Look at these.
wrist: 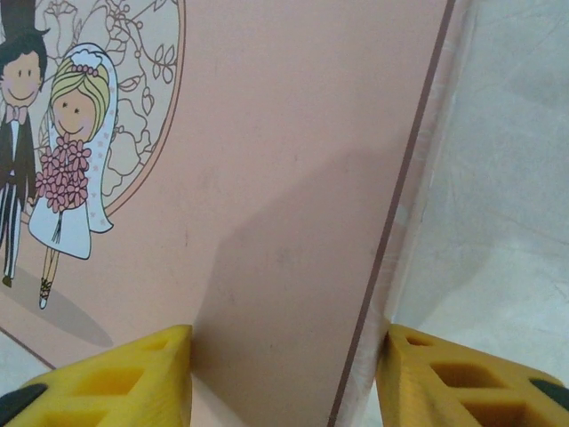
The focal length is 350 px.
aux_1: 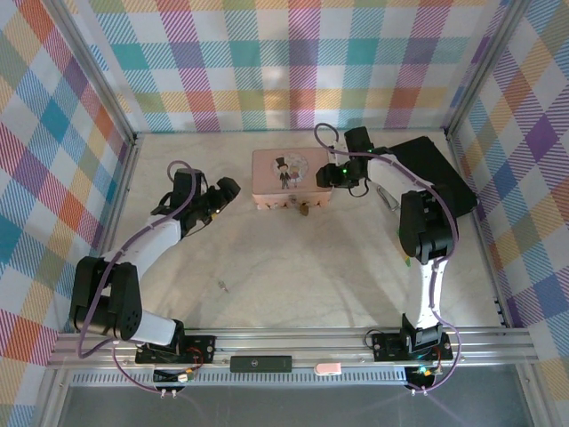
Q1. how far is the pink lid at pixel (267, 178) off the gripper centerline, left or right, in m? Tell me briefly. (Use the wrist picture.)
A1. 0.004 m to the left, roughly.

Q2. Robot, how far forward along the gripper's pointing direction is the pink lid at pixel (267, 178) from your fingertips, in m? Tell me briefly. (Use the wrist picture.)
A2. 0.008 m along the approach axis.

